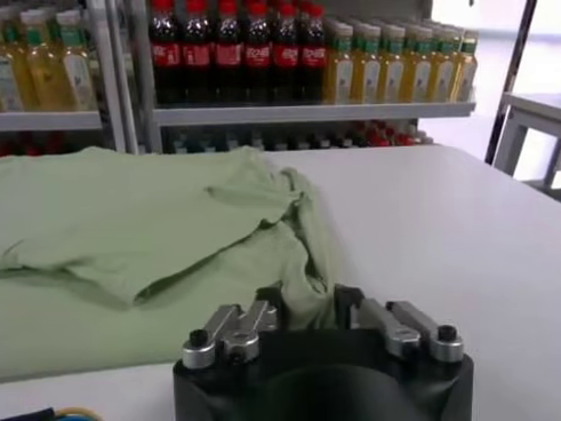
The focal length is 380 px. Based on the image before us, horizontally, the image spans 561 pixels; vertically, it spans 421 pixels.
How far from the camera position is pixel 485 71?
5.271 ft

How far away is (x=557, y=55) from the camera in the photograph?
174.0 cm

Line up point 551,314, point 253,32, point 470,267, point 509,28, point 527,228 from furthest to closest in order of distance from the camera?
1. point 509,28
2. point 253,32
3. point 527,228
4. point 470,267
5. point 551,314

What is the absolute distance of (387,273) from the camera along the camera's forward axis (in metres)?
0.229

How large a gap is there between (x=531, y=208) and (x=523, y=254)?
3.01 inches

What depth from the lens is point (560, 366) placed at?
0.174 meters

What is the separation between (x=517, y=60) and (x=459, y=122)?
806 millimetres

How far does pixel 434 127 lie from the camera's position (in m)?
1.676

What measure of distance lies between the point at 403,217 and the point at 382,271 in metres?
0.071

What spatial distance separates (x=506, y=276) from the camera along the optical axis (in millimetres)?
230

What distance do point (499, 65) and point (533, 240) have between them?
66.25 inches

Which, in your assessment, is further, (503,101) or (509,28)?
(509,28)

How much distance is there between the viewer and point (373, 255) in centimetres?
24.4

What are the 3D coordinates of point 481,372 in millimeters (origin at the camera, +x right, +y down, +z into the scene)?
(94, 76, 170)

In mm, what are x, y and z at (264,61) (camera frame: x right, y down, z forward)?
(-30, -287, 736)

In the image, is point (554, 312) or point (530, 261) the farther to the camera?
point (530, 261)

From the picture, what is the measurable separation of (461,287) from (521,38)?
0.981 metres

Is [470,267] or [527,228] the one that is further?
[527,228]

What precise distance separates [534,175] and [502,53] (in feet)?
3.011

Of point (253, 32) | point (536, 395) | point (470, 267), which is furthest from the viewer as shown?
point (253, 32)

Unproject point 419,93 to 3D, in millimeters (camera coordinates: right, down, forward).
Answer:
(313, -262, 834)

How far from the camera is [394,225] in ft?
0.902

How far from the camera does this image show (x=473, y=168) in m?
0.371
